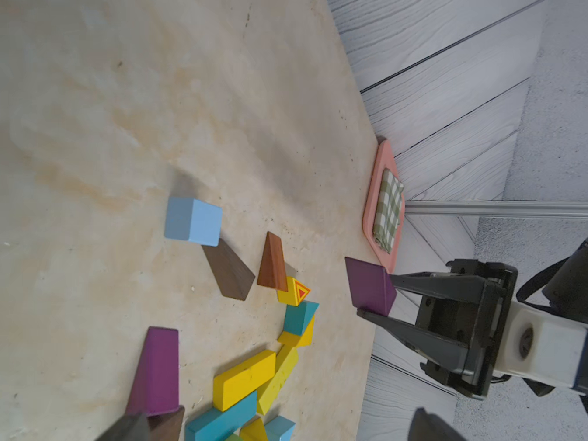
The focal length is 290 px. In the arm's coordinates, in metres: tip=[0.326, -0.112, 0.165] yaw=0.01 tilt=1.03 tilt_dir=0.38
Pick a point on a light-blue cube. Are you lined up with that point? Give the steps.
Light-blue cube: pixel (192, 222)
Going straight down, the gripper lands at: (60, 325)
Error right in the picture ≈ 0.079 m
Error up in the picture ≈ 0.054 m
Picture right, in the arm's axes = (cos(yaw), sin(yaw)) = (cos(0.01), sin(0.01)) = (1.000, 0.010)
Picture up, in the arm's axes = (-sin(yaw), cos(yaw)) = (-0.010, 1.000)
Move = error right × picture right + error up × picture up = 0.079 × (1.000, 0.010) + 0.054 × (-0.010, 1.000) = (0.078, 0.055) m
New position = tip + move = (0.326, -0.112) + (0.078, 0.055) = (0.404, -0.057) m
Length of the move = √(0.078² + 0.055²) = 0.095 m
Lined up (within 0.02 m)? 0.095 ≥ 0.02, so no
